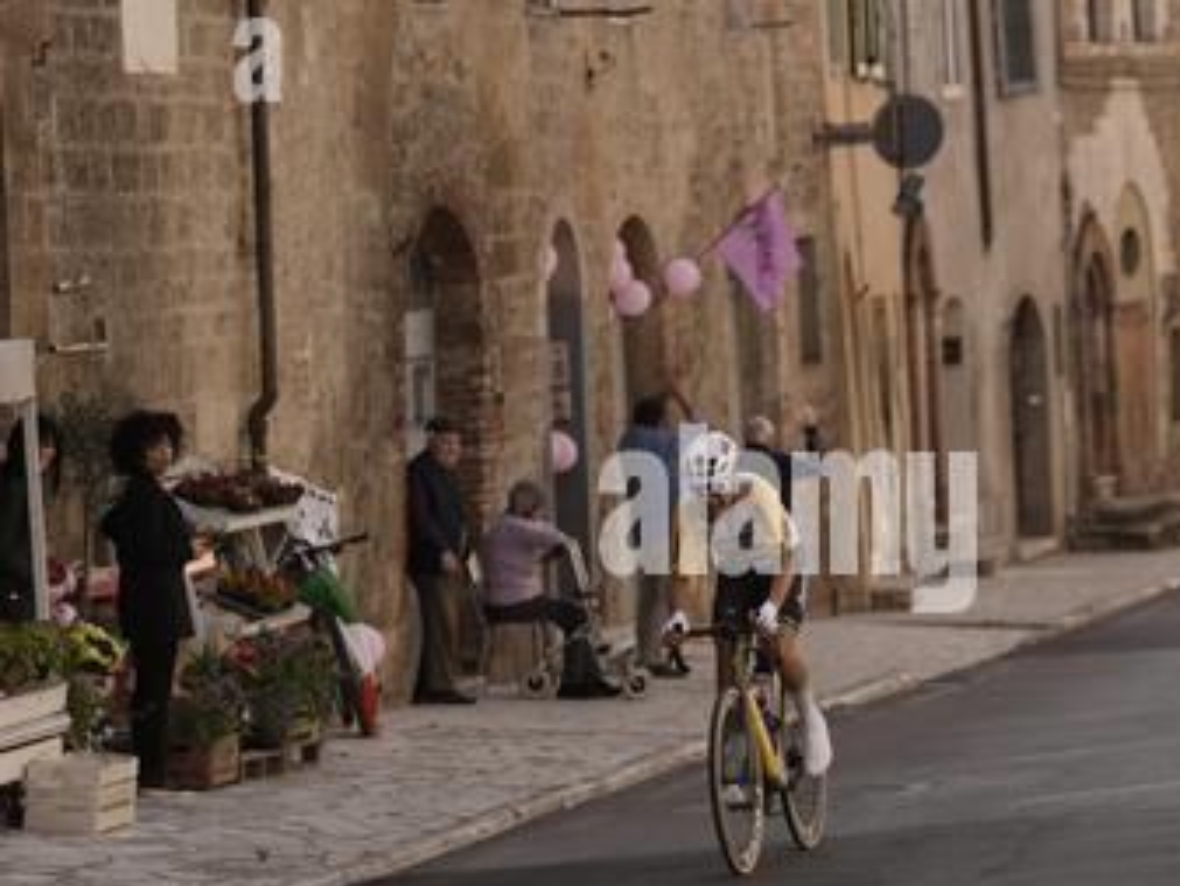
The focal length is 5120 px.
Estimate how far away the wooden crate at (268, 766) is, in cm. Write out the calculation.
Opposite edges: (242, 765), (293, 762)
Real size ≈ 25.0 cm
Apparent size = √((293 - 242)² + (765 - 762)²) = 51 px
Depth = focal length × real size / apparent size = 5120 × 25.0 / 51 = 2509.8 cm
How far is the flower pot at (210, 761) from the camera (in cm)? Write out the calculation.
Opposite edges: (167, 771), (243, 757)
Real size ≈ 36.8 cm
Apparent size = √((243 - 167)² + (771 - 757)²) = 77 px
Depth = focal length × real size / apparent size = 5120 × 36.8 / 77 = 2447.0 cm
